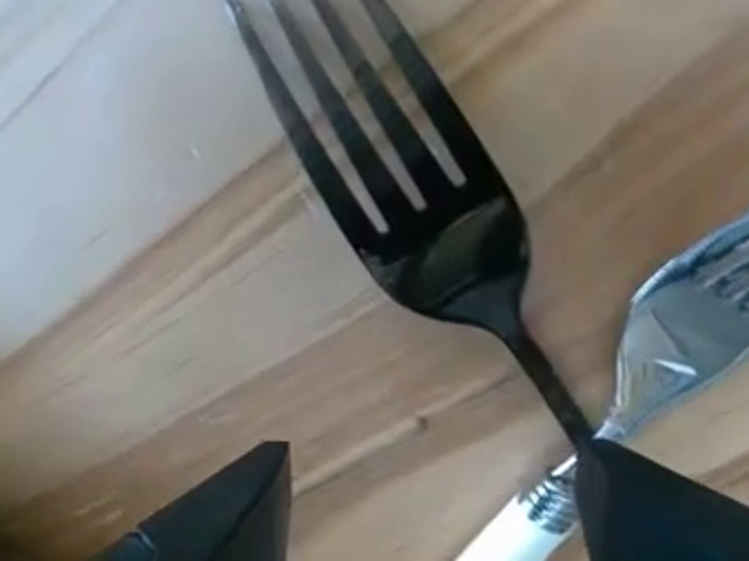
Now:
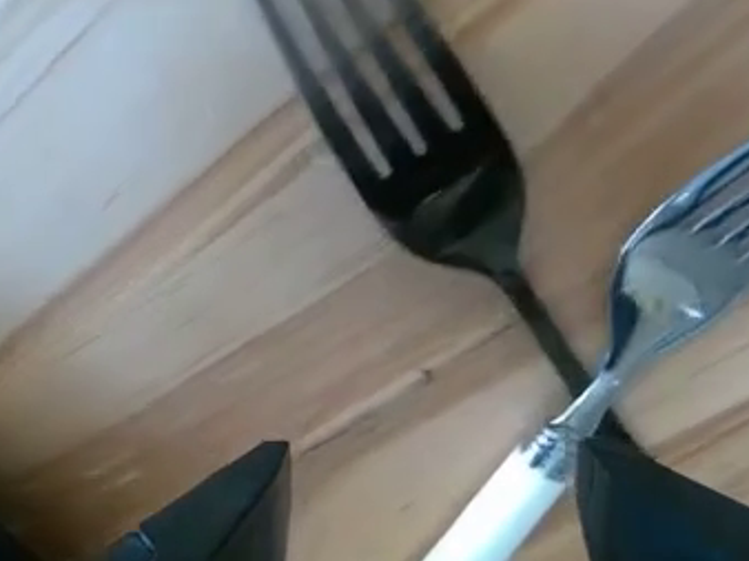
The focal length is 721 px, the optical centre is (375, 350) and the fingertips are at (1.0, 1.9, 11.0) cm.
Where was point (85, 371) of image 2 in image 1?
[68, 412]
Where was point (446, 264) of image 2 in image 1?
[444, 319]
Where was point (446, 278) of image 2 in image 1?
[443, 329]
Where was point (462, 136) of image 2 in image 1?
[461, 190]
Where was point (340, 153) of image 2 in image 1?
[329, 204]
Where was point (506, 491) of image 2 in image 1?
[505, 535]
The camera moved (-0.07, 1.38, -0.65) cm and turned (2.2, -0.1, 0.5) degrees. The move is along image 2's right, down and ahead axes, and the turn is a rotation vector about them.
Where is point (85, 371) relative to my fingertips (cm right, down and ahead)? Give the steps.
Match in image 1: (68, 412)
Lens distortion: small
Without the rotation = (68, 412) rotated by (-2.2, 0.1, -0.5) degrees = (69, 443)
Disparity in y = 443 - 371 = 72 px
Pixels from centre = 443 - 350 = 93 px
Depth = (focal length * move down - pixels from centre * move ahead) / disparity = (721 * 1.38 - 93 * (-0.65)) / 72 = (994.98 - (-60.45)) / 72 = 1055.43 / 72 = 14.7 cm
Right of the camera = (x - centre x) * depth / focal length = (85 - 375) * 14.7 / 721 = -5.9 cm
Down from the camera = (y - centre y) * depth / focal length = (371 - 350) * 14.7 / 721 = 0.4 cm
Offset = (right, down, depth) - fingertips = (-5.9, 0.4, 14.7) - (1.0, 1.9, 11.0) = (-6.9, -1.5, 3.7) cm
Is that point where the fingertips would close? no
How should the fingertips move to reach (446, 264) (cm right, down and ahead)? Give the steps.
Match in image 1: (444, 319)
Lens distortion: small
Without the rotation = (444, 319) rotated by (-2.2, 0.1, -0.5) degrees = (445, 346)
Disparity in y = 346 - 264 = 82 px
Pixels from centre = 346 - 350 = -4 px
Depth = (focal length * move down - pixels from centre * move ahead) / disparity = (721 * 1.38 - (-4) * (-0.65)) / 82 = (994.98 - 2.6) / 82 = 992.38 / 82 = 12.1 cm
Right of the camera = (x - centre x) * depth / focal length = (446 - 375) * 12.1 / 721 = 1.2 cm
Down from the camera = (y - centre y) * depth / focal length = (264 - 350) * 12.1 / 721 = -1.4 cm
Offset = (right, down, depth) - fingertips = (1.2, -1.4, 12.1) - (1.0, 1.9, 11.0) = (0.2, -3.3, 1.1) cm
Is that point where the fingertips would close? no
